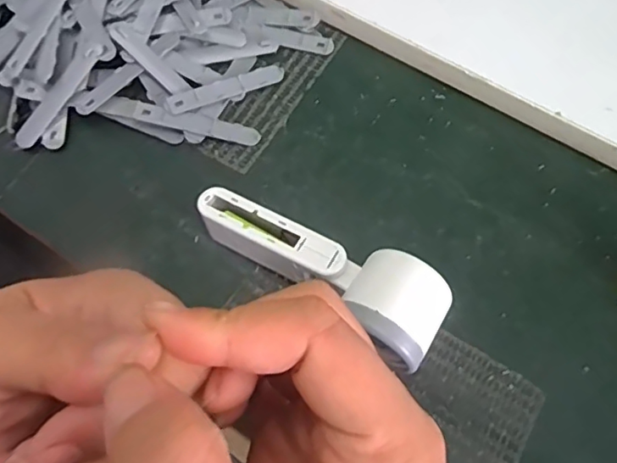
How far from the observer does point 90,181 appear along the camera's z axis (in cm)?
40.6

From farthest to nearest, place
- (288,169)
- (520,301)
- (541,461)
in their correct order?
1. (288,169)
2. (520,301)
3. (541,461)

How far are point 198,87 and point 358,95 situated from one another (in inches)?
4.87

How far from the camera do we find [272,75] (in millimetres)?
430

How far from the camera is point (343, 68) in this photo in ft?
1.44

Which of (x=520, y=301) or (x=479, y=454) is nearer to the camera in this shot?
(x=479, y=454)

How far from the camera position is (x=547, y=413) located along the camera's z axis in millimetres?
341

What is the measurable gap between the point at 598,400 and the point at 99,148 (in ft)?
1.26

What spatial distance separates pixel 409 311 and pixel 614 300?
15.9 centimetres

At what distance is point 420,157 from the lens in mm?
409

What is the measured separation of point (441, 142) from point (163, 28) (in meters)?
0.24

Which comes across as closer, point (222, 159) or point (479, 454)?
point (479, 454)

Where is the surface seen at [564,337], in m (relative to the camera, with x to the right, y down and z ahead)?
(0.169, 0.069, 0.359)

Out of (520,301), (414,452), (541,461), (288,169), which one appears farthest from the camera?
(288,169)

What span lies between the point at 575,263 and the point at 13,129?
0.42 m

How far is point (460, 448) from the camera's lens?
1.090 ft

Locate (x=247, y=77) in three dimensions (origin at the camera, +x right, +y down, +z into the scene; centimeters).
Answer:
(-4.7, -12.0, 42.3)

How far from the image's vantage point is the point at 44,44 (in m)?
0.42

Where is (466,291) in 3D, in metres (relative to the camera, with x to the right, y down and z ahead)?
(0.107, 0.040, 0.369)

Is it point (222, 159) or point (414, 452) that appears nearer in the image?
point (414, 452)

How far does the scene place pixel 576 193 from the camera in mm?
396

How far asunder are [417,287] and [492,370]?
86 mm

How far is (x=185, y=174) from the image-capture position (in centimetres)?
40.6
